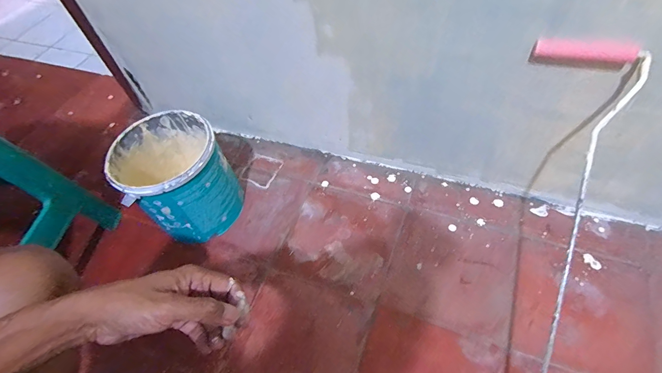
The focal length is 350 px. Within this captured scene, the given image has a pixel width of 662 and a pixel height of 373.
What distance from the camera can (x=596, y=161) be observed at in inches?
22.26

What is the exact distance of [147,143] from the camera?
0.689 metres

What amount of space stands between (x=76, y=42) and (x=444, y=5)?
135.9 cm

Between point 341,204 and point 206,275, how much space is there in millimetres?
427

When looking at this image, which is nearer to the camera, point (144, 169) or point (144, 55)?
point (144, 169)

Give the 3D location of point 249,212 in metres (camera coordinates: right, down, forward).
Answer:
(-0.170, 0.054, 0.739)

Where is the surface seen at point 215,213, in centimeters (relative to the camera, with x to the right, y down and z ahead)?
(-22.1, 5.1, 67.3)

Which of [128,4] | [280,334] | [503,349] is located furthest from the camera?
[128,4]

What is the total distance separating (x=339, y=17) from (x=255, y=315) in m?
0.508

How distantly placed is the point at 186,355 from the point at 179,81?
0.613 metres

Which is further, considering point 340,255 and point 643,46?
point 340,255

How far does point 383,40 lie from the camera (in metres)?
0.549

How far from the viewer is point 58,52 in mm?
1287

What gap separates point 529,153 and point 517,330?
292mm

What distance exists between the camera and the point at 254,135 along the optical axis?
0.864 m

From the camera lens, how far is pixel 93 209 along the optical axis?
0.740 m

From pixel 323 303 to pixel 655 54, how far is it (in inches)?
22.55

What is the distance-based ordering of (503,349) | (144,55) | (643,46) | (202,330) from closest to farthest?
(202,330)
(643,46)
(503,349)
(144,55)

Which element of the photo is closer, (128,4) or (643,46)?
(643,46)

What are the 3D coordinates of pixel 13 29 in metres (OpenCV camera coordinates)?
(-1.274, -0.630, 1.416)

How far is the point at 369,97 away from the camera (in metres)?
0.644

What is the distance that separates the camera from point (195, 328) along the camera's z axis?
1.124ft

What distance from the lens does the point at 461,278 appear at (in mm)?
609
